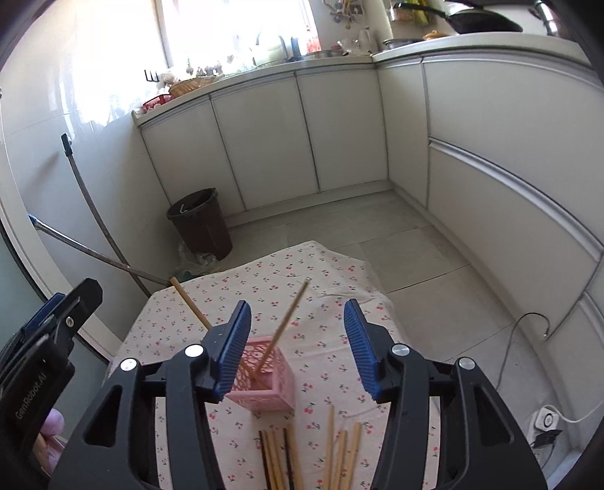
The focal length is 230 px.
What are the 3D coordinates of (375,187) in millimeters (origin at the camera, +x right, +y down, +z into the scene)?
(437, -353, 1237)

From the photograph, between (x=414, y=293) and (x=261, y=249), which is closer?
(x=414, y=293)

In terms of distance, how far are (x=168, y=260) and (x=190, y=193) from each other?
36.8 cm

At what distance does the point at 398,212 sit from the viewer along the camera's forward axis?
1081 mm

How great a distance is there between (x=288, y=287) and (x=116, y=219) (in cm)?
72.9

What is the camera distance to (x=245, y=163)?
1.065 m

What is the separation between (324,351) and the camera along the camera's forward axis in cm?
34.4

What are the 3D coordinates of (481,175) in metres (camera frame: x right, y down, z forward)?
(0.541, -0.219, 0.501)

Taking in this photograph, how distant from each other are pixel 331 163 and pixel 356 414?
3.610 feet

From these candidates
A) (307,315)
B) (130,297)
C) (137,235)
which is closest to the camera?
(307,315)

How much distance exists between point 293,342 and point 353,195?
1.052m

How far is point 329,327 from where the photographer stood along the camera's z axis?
1.243ft

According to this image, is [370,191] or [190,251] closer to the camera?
[190,251]

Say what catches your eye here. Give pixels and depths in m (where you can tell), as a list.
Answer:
- pink lattice basket (264, 385)
- dark bin (200, 222): 0.923 m
- cherry-print cloth (321, 339): 0.362 m

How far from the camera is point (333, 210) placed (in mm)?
1215

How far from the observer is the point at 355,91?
905 millimetres

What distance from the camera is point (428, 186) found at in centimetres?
83.3

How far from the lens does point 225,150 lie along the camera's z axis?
1015 mm
